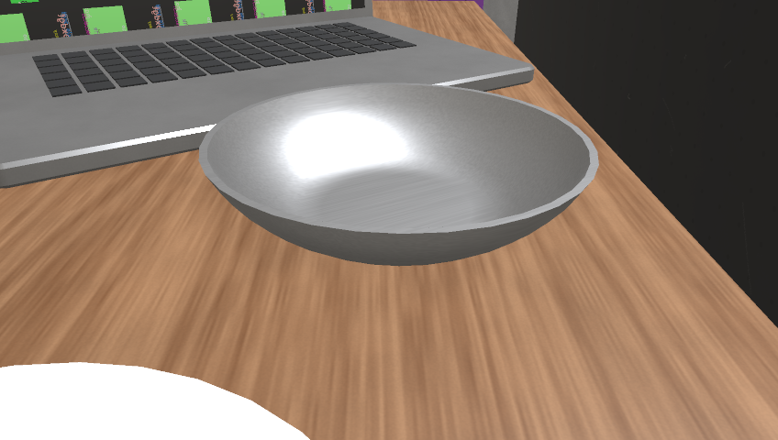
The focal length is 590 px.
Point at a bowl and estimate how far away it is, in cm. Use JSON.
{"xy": [398, 170], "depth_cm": 27.8}
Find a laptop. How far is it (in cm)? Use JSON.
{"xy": [193, 71], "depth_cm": 39.3}
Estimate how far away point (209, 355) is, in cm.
17.1
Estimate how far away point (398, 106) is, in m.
0.29
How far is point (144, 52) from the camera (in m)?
0.44
